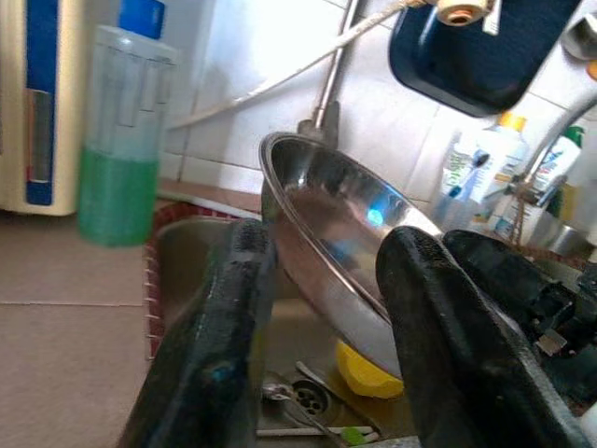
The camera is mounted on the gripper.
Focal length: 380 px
more distant of the point at <76, 45> / the point at <531, 48>: the point at <531, 48>
sensor-to-point at <54, 206> distance: 29.4 cm
the point at <147, 200> distance from viewpoint: 32.3 cm
estimated 3D distance, the point at <147, 200> to the point at <76, 45>: 12.5 cm
depth reading for the point at <40, 175>: 27.9 cm
3D distance between the point at <90, 170> and the point at <54, 206>: 4.3 cm
the point at <128, 303> camera range: 26.7 cm
dist the point at <128, 303> to the point at <531, 48>: 63.2 cm
